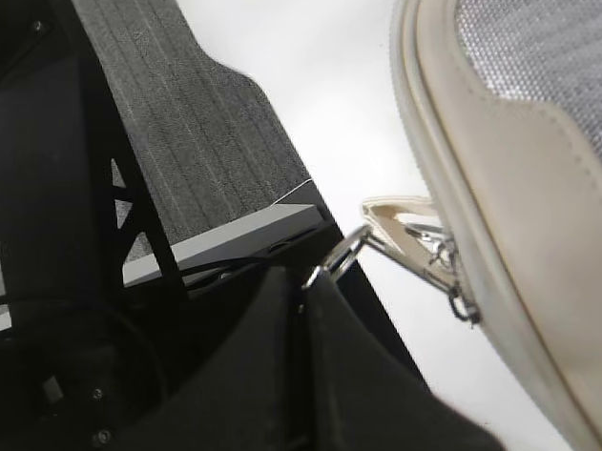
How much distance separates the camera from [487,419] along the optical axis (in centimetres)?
23.8

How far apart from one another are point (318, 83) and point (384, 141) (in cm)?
5.4

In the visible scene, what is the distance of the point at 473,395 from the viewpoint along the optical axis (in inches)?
9.43

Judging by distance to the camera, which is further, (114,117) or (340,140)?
(114,117)

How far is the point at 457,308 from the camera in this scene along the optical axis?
240 millimetres

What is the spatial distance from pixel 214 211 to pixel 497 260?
128.5cm

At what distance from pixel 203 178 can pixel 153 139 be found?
23.8cm

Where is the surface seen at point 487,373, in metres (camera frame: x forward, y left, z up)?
(0.236, -0.092, -0.073)

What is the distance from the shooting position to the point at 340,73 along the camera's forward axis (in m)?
0.268

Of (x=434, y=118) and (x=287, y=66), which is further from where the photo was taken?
(x=287, y=66)

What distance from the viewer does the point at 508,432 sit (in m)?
0.233

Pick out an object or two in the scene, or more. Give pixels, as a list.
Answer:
- silver zipper (448, 255)

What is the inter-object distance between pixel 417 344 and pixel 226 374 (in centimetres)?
19.5

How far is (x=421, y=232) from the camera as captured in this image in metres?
0.251

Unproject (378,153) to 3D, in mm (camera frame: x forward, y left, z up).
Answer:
(260, -43, 41)

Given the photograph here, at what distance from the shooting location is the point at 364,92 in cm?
26.2

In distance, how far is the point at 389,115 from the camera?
25.6 centimetres

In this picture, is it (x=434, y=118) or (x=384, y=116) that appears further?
(x=384, y=116)
